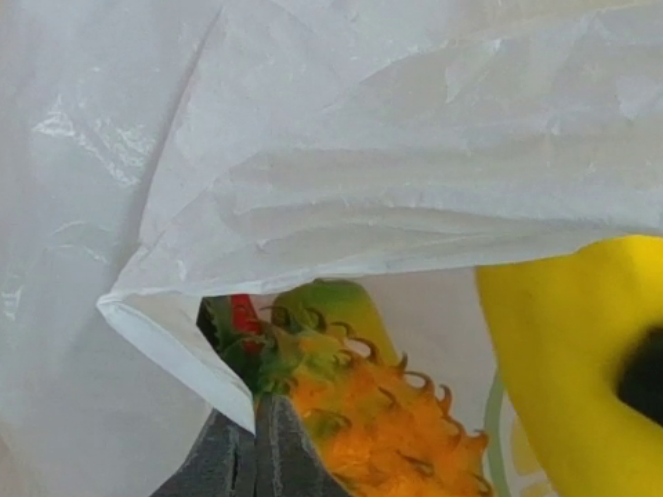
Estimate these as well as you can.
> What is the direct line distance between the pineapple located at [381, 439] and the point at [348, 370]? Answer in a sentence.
It's about 0.025 meters.
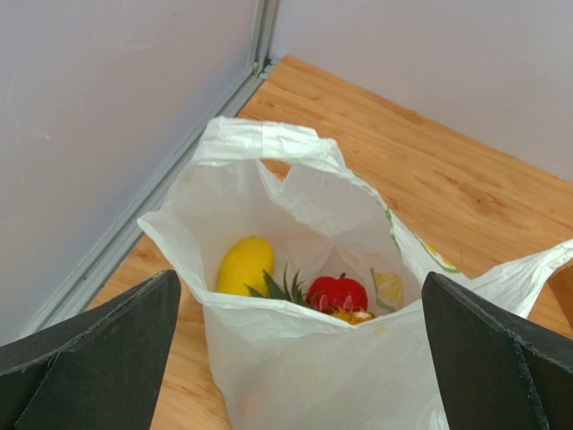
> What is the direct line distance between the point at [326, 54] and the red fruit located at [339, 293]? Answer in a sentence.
It's about 0.510 meters.
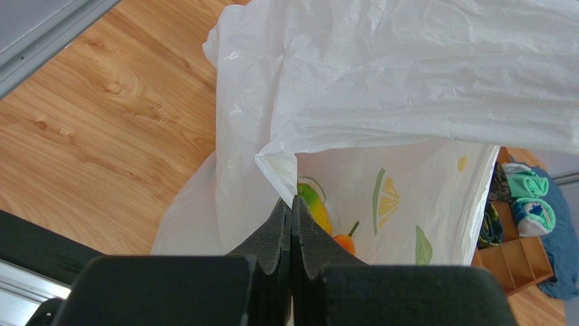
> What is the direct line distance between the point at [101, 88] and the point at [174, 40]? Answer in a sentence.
It's about 0.125 meters.
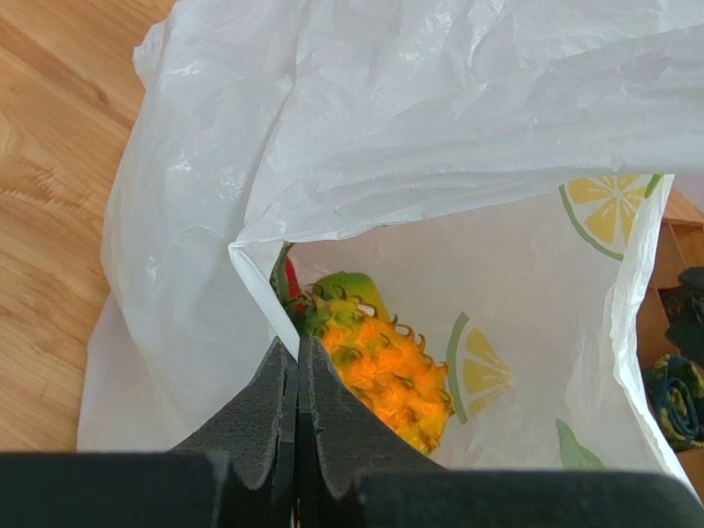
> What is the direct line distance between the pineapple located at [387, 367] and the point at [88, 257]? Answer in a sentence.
It's about 0.210 meters.
